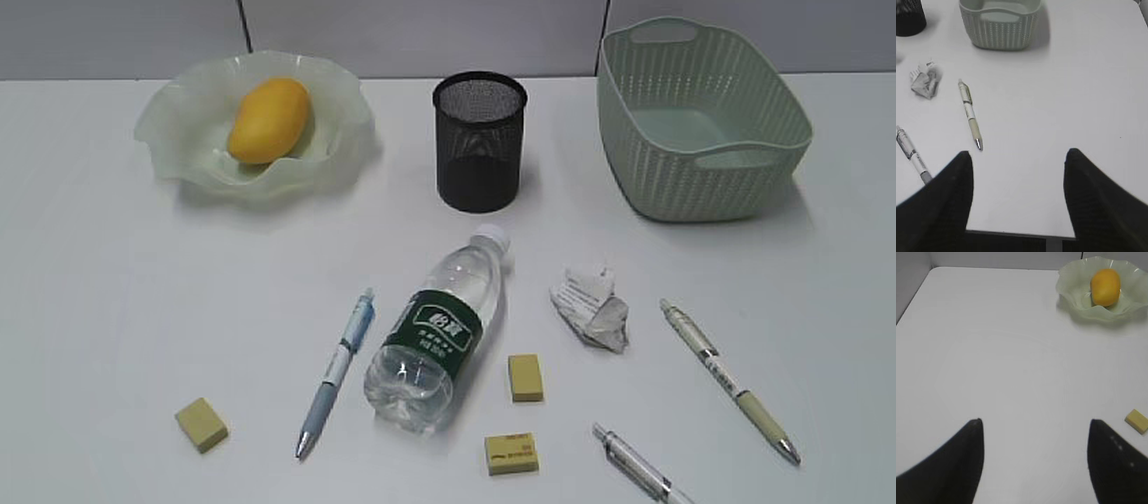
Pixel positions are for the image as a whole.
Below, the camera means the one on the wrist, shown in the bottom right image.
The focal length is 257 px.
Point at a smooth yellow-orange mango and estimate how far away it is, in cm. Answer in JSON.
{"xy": [1105, 286], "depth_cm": 54.8}
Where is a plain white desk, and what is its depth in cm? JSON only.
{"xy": [993, 357], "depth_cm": 48.1}
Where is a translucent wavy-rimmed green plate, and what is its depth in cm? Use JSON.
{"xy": [1071, 288], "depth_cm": 59.5}
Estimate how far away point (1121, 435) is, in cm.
37.8
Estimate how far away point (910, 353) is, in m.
0.489
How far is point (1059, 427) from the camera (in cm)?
38.7
